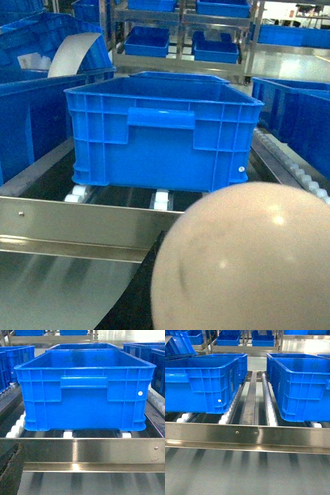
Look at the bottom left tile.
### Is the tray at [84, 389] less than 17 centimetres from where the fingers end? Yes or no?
No

